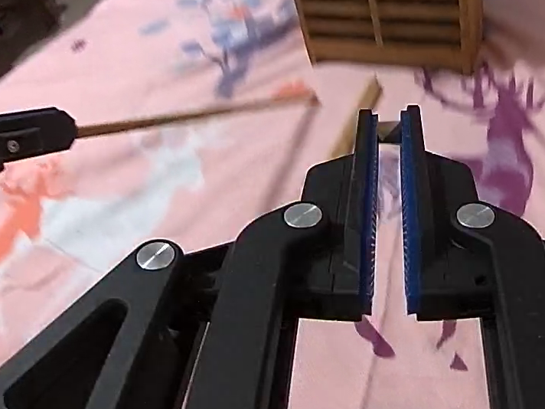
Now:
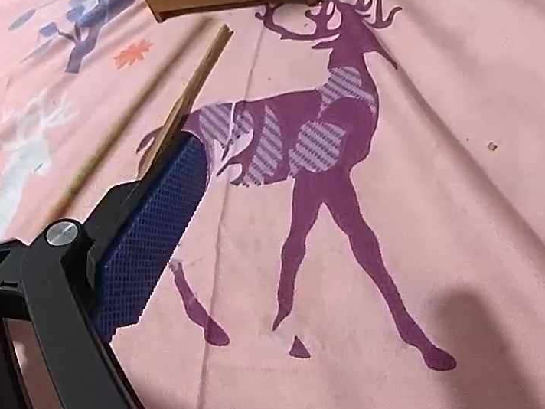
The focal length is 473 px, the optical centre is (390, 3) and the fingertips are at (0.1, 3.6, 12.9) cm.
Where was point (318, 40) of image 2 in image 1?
[477, 114]
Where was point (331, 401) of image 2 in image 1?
[479, 403]
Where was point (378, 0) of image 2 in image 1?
[529, 85]
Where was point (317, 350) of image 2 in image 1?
[473, 364]
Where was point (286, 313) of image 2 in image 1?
[449, 335]
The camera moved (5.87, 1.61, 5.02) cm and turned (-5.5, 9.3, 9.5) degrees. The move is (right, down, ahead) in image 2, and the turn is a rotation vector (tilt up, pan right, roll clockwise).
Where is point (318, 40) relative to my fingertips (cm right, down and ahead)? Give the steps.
Same point in image 1: (477, 114)
Lens distortion: small
With the camera's turn undone = (477, 114) rotated by (5.5, -9.3, -9.5) degrees = (412, 57)
Parallax in x = 412 - 318 = 94 px
Pixels from centre = 412 - 390 = 22 px
Depth = (focal length × move right - pixels from centre × move ahead) / parallax = (473 × 5.87 - 22 × 5.02) / 94 = (2776.51 - 110.44) / 94 = 2666.07 / 94 = 28.4 cm
Right of the camera = (x - centre x) × depth / focal length = (318 - 390) × 28.4 / 473 = -4.3 cm
Down from the camera = (y - centre y) × depth / focal length = (40 - 3) × 28.4 / 473 = 2.2 cm
From the fingertips = (right, down, depth) - fingertips = (-4.3, 2.2, 28.4) - (0.1, 3.6, 12.9) = (-4.4, -1.4, 15.5) cm
Between the fingers? no
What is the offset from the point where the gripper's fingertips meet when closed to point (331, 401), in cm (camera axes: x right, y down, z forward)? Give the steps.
Same point in image 1: (479, 403)
Lens distortion: too large to triangulate
Depth ≈ 11.4 cm
Right of the camera ≈ -2.0 cm
Down from the camera ≈ 13.2 cm
From the fingertips = (right, down, depth) - fingertips = (-2.0, 13.2, 11.4) - (0.1, 3.6, 12.9) = (-2.1, 9.6, -1.5) cm
Between the fingers? no
